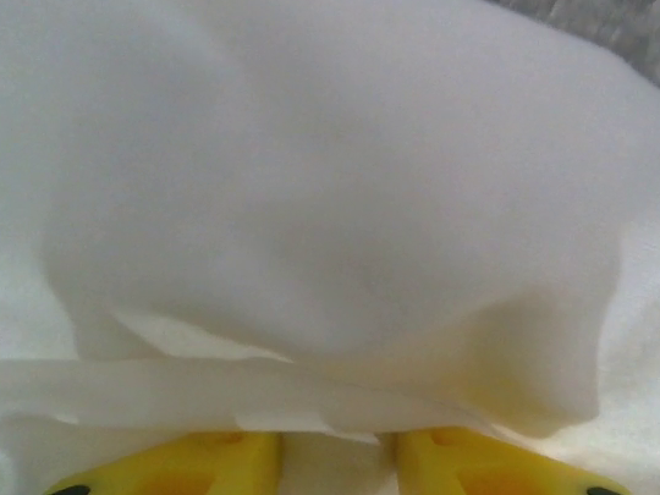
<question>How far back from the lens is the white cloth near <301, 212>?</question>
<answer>9.3 centimeters</answer>
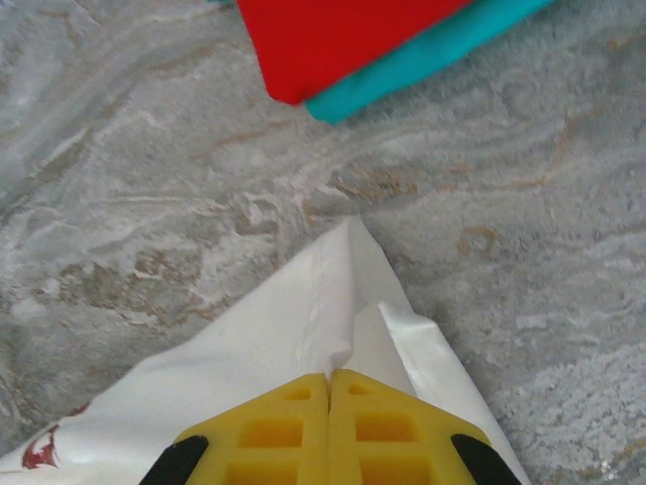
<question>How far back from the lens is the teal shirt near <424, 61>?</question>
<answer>14.5 centimeters</answer>
